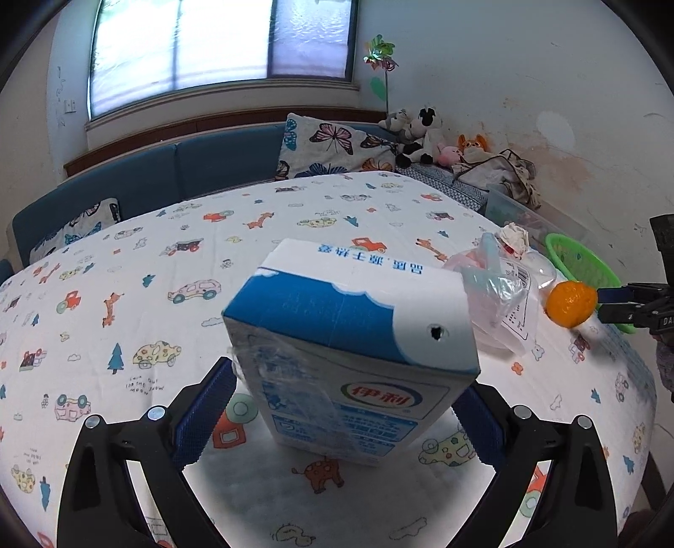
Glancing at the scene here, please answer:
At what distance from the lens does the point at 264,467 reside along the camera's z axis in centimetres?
11.4

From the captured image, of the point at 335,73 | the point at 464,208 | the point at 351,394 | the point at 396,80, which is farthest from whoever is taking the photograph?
the point at 335,73

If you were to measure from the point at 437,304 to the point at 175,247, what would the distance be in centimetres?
30.6

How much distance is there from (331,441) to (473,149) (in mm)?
1310

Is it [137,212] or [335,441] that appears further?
[137,212]

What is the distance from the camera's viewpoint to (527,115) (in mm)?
718

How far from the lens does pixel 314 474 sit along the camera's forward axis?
113 millimetres

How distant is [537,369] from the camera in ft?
0.543

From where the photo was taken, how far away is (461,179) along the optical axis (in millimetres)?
1002

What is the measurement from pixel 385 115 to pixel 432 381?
1879 millimetres

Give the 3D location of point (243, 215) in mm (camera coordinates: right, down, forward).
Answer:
(-127, -99, 335)

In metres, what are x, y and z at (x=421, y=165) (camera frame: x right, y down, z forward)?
(0.446, -0.632, 1.186)

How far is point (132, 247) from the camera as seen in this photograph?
0.268 metres

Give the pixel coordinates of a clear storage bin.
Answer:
(518, 211)

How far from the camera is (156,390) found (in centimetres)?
13.9

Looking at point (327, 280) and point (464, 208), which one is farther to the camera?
point (464, 208)

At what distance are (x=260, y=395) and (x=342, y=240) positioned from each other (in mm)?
236

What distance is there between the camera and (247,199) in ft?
1.250
